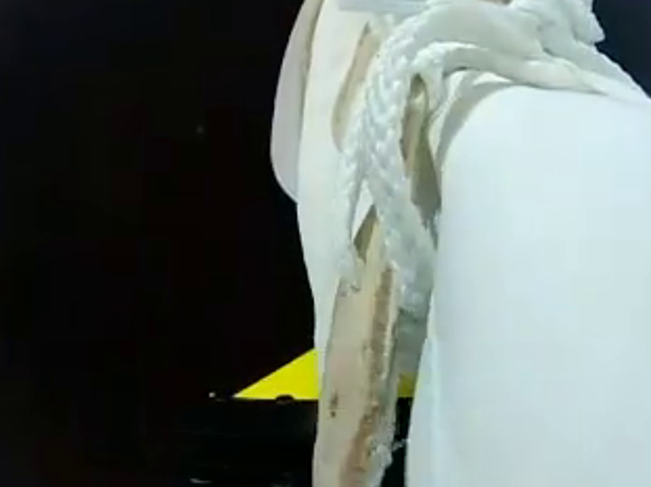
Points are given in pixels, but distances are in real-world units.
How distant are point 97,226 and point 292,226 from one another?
0.249 ft

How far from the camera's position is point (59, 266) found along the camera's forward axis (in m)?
0.153

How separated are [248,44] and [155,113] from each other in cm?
4.6

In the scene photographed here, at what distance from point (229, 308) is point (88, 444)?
0.088 meters

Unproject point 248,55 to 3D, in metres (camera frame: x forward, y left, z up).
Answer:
(0.161, 0.031, 0.073)

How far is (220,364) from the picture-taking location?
0.157m

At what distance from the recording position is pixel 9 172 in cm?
15.2

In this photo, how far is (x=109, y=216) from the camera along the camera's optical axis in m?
0.155

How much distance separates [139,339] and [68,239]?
4.8 centimetres

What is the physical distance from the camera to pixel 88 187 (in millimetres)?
155

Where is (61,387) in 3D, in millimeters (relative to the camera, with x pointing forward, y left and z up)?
(151, 106, -62)

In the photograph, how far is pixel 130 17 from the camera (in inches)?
6.22

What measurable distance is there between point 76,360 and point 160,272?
0.173 ft

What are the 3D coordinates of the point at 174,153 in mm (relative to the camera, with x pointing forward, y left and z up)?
(158, 57, 33)

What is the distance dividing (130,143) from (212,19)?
6.1 cm

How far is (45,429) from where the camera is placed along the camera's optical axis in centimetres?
14.9

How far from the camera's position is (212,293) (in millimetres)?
157

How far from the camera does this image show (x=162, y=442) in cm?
15.4
